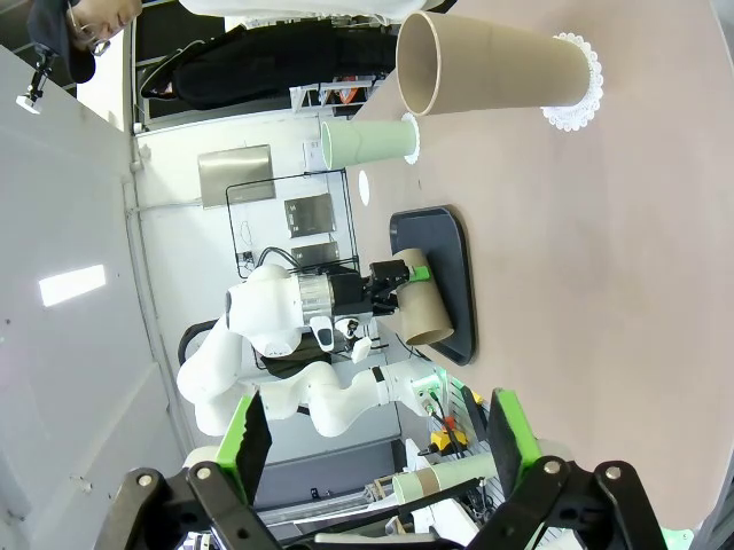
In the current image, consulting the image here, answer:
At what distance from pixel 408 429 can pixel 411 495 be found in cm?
406.7

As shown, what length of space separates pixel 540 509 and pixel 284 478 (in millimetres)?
5663

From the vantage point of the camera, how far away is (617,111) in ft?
0.933

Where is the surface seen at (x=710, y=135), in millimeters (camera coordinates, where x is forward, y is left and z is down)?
(204, -236, -104)

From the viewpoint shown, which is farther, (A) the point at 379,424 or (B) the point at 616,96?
(A) the point at 379,424

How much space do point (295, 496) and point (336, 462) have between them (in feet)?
2.547

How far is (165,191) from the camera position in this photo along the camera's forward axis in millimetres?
4162

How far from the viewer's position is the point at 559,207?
39.3cm

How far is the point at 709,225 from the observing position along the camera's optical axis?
0.224 meters

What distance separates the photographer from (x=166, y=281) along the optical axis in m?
4.267

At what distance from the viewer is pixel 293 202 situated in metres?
4.439

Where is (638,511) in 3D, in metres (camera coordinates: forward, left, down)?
(0.074, -0.065, 0.054)

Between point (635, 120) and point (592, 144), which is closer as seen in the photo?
point (635, 120)

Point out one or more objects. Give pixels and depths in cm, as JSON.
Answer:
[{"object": "mint green cup", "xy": [368, 143], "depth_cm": 68.2}, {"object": "table", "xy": [621, 287], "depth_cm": 32.7}]

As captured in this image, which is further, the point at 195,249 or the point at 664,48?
the point at 195,249

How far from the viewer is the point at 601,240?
1.121 feet

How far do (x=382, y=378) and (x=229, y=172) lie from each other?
378.0cm

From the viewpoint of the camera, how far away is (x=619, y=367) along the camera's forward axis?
341 millimetres
